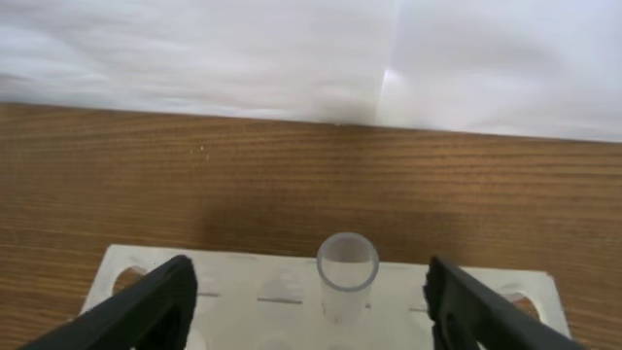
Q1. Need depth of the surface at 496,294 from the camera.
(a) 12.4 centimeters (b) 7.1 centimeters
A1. b

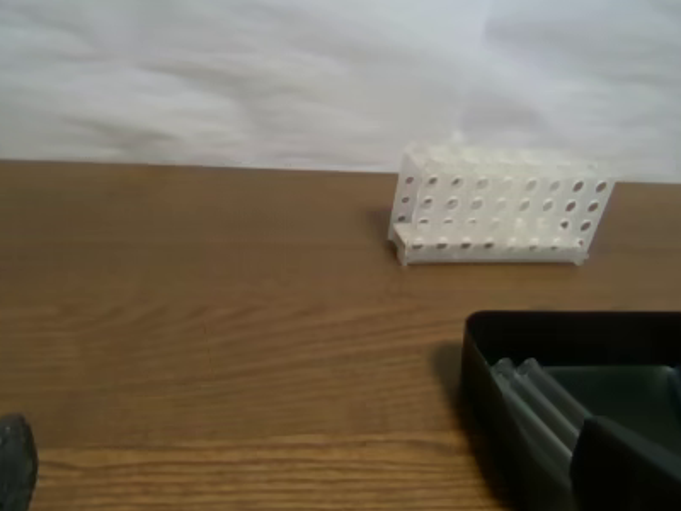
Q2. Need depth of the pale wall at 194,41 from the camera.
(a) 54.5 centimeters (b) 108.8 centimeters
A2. a

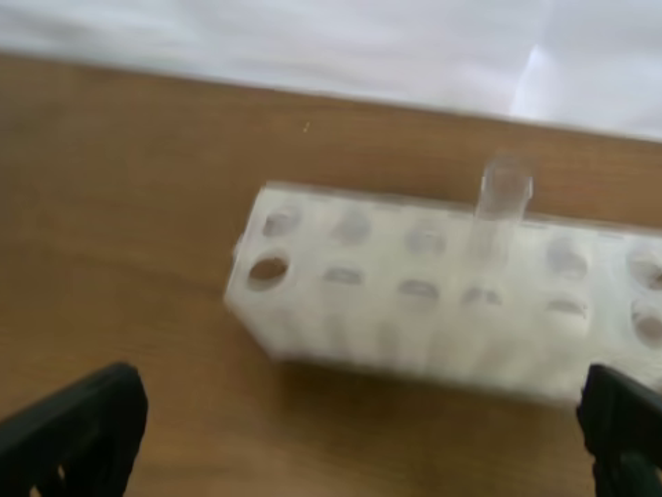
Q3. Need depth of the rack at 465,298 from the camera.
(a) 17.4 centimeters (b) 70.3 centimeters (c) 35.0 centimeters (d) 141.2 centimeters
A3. a

